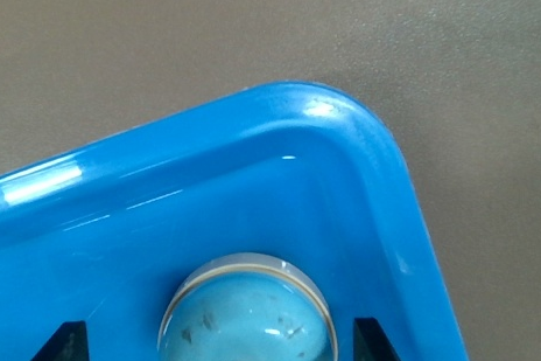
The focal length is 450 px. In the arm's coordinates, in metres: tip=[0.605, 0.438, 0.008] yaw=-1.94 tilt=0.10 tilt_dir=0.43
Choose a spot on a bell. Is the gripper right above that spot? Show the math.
Bell: pixel (247, 342)
Spot straight below the gripper: (220, 327)
Error right in the image ≈ 0.012 m
Error up in the image ≈ 0.007 m (as if seen from straight overhead; perspective puts the point's pixel below the landing spot)
Image right, in the arm's axes = (cos(yaw), sin(yaw)) = (cos(-1.94), sin(-1.94)) = (-0.361, -0.933)
Image up, in the arm's axes = (-sin(yaw), cos(yaw)) = (0.933, -0.361)
Move = error right × image right + error up × image up = 0.012 × (-0.361, -0.933) + 0.007 × (0.933, -0.361) = (0.002, -0.014) m
Target = tip + move = (0.605, 0.438) + (0.002, -0.014) = (0.607, 0.424) m
Distance to move = √(0.002² + (-0.014)²) = 0.014 m
Lined up (within 0.02 m)? 0.014 < 0.02, so yes
